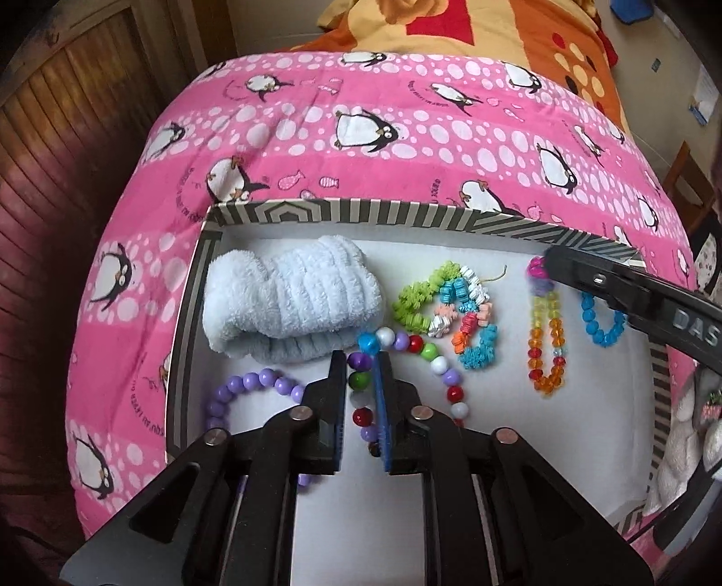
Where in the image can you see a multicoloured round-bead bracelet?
[429,356]

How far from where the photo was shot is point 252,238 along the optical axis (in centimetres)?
15.8

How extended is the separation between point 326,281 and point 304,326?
0.069 ft

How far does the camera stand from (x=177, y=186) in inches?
6.52

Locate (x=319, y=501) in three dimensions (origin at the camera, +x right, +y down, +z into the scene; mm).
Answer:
(-19, 105, 112)

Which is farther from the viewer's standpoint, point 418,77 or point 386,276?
point 418,77

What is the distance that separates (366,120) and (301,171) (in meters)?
0.077

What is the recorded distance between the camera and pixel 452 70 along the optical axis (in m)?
0.221

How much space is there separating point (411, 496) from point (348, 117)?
27.3 cm

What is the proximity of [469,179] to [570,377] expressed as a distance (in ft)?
0.539

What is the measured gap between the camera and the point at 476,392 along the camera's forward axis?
137mm

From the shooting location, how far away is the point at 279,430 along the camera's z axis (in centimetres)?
7.1

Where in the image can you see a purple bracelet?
(252, 384)

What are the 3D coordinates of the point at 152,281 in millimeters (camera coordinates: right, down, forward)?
(-131, -9, 143)

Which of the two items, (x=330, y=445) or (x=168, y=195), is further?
(x=168, y=195)

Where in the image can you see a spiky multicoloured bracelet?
(451, 311)

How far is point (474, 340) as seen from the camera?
5.74 inches

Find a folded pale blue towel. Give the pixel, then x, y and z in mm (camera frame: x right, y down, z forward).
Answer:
[289, 298], at (-27, 1, 110)

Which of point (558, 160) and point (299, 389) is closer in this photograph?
point (299, 389)

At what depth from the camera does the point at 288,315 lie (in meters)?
0.108

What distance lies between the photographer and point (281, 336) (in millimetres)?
111
